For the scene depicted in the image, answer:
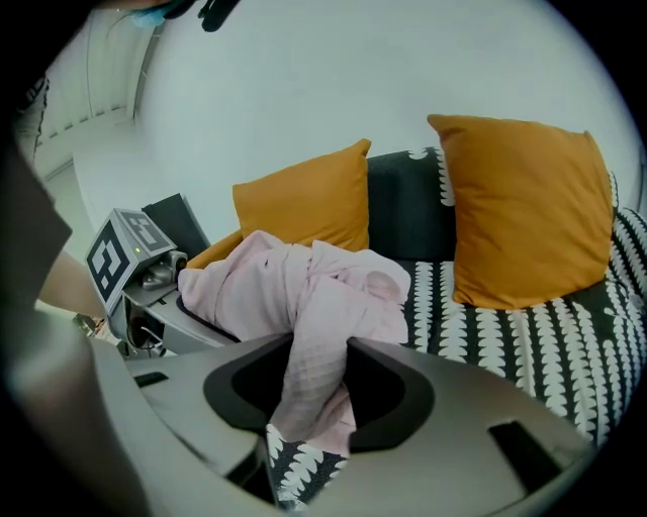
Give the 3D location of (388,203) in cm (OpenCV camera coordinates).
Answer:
(16.2, -12.9, 35.0)

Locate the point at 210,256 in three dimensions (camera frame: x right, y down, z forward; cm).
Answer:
(-46.0, 0.7, 54.5)

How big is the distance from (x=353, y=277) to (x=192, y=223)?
5.233 feet

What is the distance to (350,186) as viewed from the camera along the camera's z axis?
27.4 cm

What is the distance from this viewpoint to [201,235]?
1.18 m

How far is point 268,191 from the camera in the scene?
0.37 m

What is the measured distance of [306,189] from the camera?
1.005 ft

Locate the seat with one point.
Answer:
(526,333)

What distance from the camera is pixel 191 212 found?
110.4 cm

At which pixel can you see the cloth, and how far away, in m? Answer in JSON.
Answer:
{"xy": [313, 374], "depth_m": 0.081}

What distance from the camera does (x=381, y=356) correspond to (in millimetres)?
68

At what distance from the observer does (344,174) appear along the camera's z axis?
26.7 centimetres

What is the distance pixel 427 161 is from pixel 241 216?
0.56m

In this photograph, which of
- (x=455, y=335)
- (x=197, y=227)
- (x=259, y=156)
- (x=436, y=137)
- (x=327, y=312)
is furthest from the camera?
(x=197, y=227)

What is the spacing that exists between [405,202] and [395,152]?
0.13m

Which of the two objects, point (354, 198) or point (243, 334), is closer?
point (243, 334)

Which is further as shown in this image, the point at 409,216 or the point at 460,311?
the point at 409,216

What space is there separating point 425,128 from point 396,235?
0.29 metres

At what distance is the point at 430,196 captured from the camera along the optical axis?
29.7 cm
